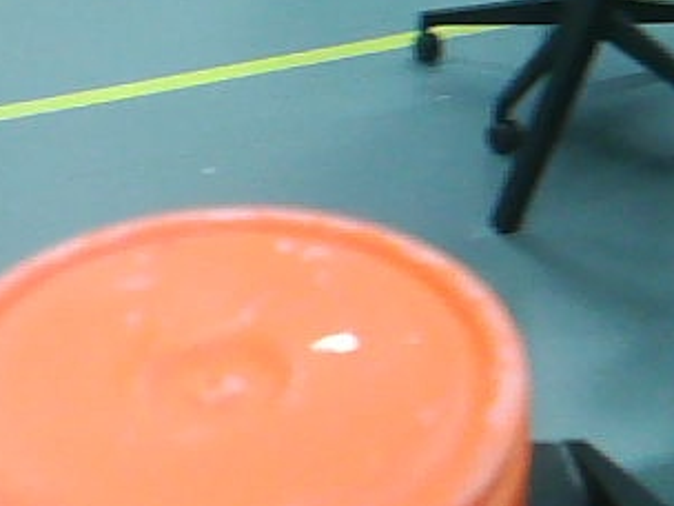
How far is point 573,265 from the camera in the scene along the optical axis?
171.0 centimetres

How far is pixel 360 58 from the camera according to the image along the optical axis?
87.98 inches

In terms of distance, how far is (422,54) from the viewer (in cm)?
222.6

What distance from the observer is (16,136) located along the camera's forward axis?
1.972 m

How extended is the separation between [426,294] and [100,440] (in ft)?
0.089

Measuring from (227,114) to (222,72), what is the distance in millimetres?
170

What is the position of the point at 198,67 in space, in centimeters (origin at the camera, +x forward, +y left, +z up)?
(220.0, 27.9, 37.6)

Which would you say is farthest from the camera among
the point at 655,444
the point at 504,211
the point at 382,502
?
the point at 504,211

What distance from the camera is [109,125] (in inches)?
79.31

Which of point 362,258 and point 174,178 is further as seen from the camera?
point 174,178

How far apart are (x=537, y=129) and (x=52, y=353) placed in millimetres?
1631

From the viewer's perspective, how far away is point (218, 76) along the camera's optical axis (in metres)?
2.170

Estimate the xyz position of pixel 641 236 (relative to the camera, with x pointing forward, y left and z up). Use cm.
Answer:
(177.5, -47.3, 2.7)

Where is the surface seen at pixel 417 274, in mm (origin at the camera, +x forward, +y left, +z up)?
(86, -6, -2)

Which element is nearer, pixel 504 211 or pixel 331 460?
pixel 331 460

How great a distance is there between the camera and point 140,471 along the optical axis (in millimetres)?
70

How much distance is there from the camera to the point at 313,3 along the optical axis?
8.012ft

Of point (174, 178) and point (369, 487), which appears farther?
point (174, 178)

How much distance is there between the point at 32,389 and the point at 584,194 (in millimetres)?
1839

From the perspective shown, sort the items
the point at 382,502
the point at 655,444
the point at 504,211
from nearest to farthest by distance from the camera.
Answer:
the point at 382,502 < the point at 655,444 < the point at 504,211

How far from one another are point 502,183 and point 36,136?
0.837 m

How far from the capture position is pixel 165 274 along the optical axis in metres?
0.085
